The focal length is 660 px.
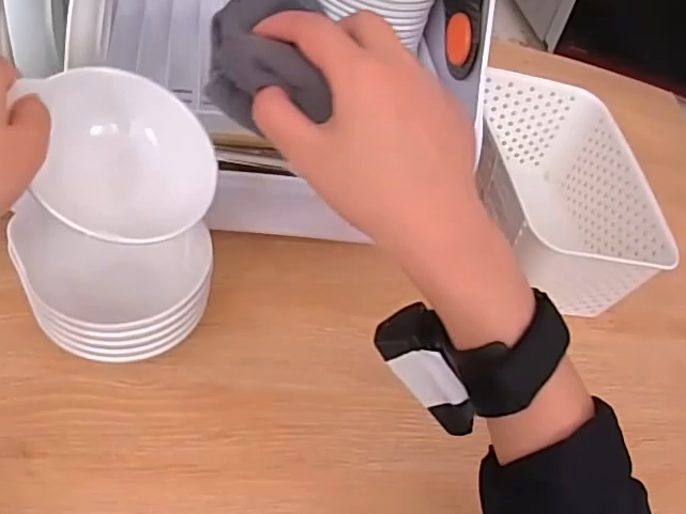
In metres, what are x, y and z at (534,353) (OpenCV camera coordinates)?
(0.087, 0.038, 0.281)

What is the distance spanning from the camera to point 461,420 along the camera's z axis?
1.124ft

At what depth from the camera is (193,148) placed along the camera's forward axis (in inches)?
14.02

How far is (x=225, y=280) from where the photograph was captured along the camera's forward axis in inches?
18.59

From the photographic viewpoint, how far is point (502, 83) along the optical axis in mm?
567

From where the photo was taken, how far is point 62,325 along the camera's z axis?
36.0 cm

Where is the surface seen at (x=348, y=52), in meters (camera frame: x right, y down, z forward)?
(0.007, -0.091, 0.287)

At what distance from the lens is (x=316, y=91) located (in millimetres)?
303

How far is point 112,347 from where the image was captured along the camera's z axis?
0.372 metres

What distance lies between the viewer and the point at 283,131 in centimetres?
30.0

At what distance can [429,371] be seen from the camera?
317 millimetres

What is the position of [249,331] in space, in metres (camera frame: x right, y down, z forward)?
(-0.065, 0.051, 0.450)
